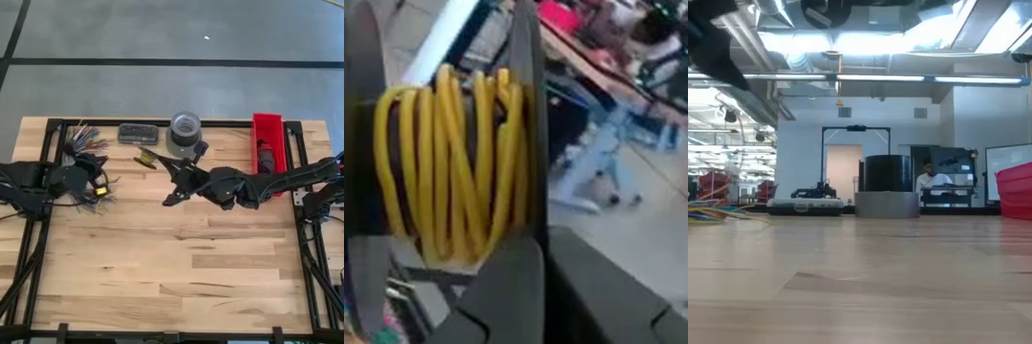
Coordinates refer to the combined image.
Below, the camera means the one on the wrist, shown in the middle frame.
Query: Please verify whether the lens is less than 0.21 ft from the small coil @ column 449, row 162.
A) No
B) Yes
Result: A
Query: Tell me the distance from the viewpoint to the spot at pixel column 561, row 38.
A) 7 ft
B) 11 ft
Result: B
Query: In three-dimensional space, how far apart are the spot at pixel column 573, row 170 and the small coil @ column 449, row 162?
A) 8 ft
B) 12 ft
C) 6 ft
Result: B
Query: What depth would a depth sensor at the camera report for the spot at pixel column 628, row 97?
A) 11 ft
B) 6 ft
Result: A
Query: From the camera's point of view, which is nearer: the spot at pixel column 681, row 89 or the spot at pixel column 474, row 325?
A) the spot at pixel column 681, row 89
B) the spot at pixel column 474, row 325
Result: B
Query: distance from camera to the spot at pixel column 573, row 170?
A) 12 ft
B) 5 ft
C) 7 ft
Result: A
Query: Find the distance between the spot at pixel column 588, row 156 and the camera.
A) 20 ft
B) 58 ft
C) 34 ft
D) 12 ft
Result: D
Query: Please give distance of the spot at pixel column 681, row 89 from the spot at pixel column 588, row 156. Use feet.
Result: 2 ft
